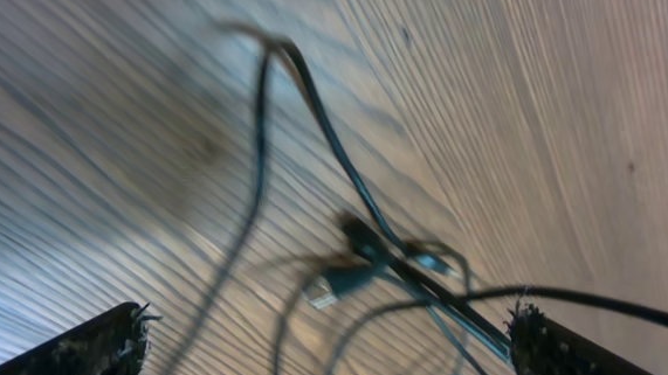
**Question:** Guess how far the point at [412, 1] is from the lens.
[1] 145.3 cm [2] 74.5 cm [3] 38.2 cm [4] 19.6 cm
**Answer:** 4

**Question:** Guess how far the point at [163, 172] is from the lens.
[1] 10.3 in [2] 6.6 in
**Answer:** 2

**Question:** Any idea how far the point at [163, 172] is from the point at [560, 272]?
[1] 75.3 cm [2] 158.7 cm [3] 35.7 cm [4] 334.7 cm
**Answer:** 3

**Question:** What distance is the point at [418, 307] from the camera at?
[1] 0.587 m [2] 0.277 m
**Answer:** 2

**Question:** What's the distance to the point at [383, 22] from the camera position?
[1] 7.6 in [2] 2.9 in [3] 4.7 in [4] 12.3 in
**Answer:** 1

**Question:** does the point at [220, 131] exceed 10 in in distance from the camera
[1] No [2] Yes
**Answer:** 1

